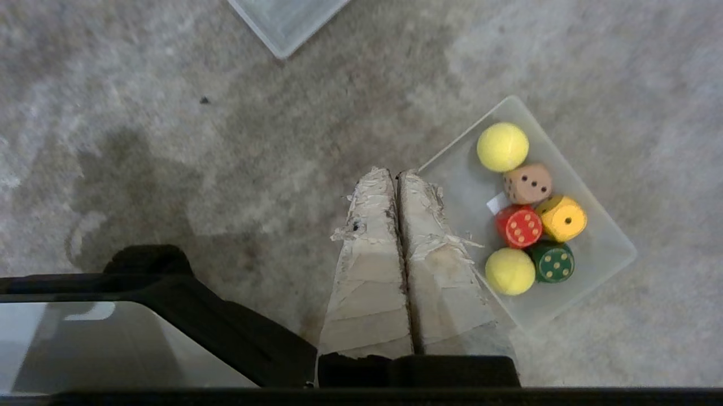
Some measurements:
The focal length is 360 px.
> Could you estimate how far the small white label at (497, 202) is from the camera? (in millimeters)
535 mm
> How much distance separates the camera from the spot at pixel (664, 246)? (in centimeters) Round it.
53 cm
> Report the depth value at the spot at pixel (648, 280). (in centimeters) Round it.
54 cm
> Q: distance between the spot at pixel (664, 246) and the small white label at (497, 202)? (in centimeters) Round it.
26 cm
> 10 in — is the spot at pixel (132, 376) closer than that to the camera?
no
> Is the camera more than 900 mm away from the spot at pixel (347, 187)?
no
